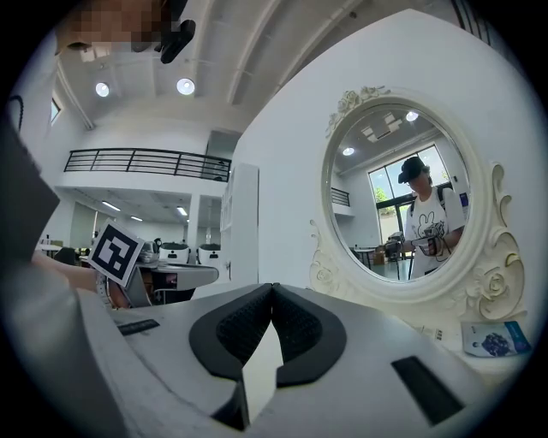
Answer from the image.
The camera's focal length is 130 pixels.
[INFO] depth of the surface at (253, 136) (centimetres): 169
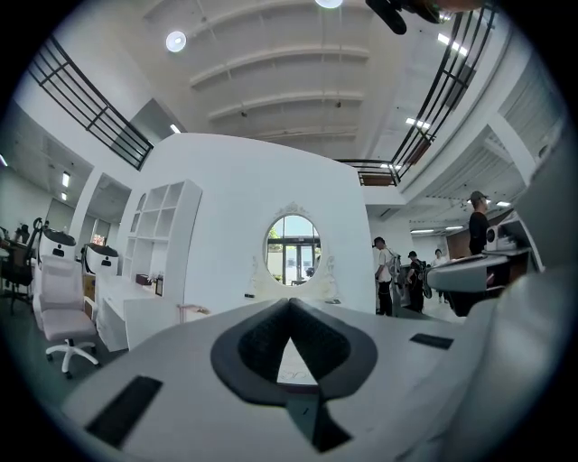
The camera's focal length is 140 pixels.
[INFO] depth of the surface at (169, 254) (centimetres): 94
